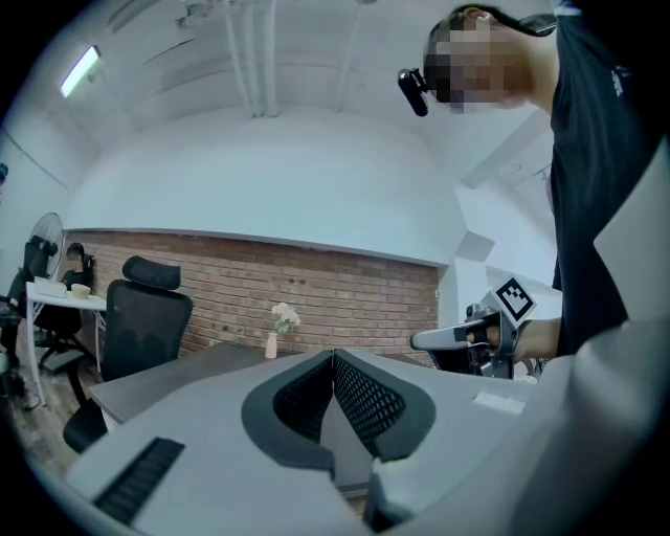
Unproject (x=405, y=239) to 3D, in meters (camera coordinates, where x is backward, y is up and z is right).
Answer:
(-1.051, 0.214, 0.501)

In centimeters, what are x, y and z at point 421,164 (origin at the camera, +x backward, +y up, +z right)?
(-132.2, 106.4, 88.2)

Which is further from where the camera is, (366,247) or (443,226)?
(443,226)

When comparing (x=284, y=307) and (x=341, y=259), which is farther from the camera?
(x=341, y=259)

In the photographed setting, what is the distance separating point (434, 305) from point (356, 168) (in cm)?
126.9

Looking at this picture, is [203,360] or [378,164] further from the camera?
[378,164]

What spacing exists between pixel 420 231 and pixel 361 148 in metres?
0.928

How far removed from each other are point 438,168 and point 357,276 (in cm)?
147.9

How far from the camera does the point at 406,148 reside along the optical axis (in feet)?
4.464

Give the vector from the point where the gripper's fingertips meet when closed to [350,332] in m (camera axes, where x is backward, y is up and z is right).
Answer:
(-0.879, -0.356, 0.095)

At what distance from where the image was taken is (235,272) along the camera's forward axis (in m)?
0.964

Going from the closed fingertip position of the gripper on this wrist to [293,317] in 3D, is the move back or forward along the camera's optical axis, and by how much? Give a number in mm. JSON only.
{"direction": "forward", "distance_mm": 700}

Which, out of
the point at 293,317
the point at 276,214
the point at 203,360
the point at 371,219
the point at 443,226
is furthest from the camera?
the point at 443,226

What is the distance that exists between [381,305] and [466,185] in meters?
1.294

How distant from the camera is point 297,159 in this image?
3.581 feet

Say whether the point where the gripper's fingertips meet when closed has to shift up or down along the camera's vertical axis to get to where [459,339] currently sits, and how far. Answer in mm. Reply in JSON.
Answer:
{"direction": "down", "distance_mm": 40}

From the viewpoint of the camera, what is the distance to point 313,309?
3.248ft

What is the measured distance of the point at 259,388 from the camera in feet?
0.200

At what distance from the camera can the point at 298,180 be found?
1040 mm

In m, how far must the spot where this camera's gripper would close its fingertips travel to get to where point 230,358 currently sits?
0.808

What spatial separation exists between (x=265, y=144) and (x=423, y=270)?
1697mm

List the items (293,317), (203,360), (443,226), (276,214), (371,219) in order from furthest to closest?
(443,226) → (371,219) → (276,214) → (293,317) → (203,360)

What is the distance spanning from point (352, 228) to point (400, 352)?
0.920 m

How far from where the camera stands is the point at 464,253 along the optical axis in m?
1.029

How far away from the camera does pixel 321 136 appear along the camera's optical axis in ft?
3.951

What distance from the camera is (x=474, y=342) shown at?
16.5 cm

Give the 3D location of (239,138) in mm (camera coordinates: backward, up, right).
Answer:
(-1081, 1204, -873)
